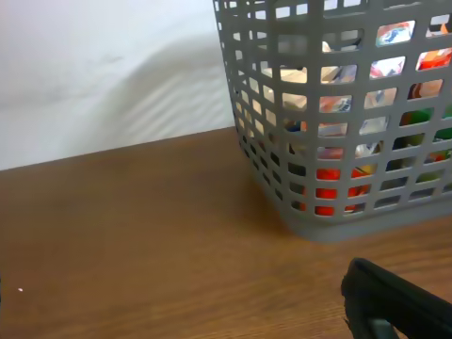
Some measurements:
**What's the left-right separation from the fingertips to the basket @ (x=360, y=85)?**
12.2 centimeters right.

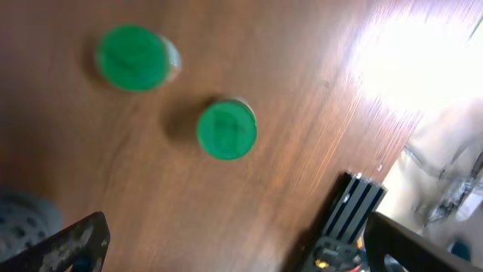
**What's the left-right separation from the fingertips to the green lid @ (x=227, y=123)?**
1.4 centimeters left.

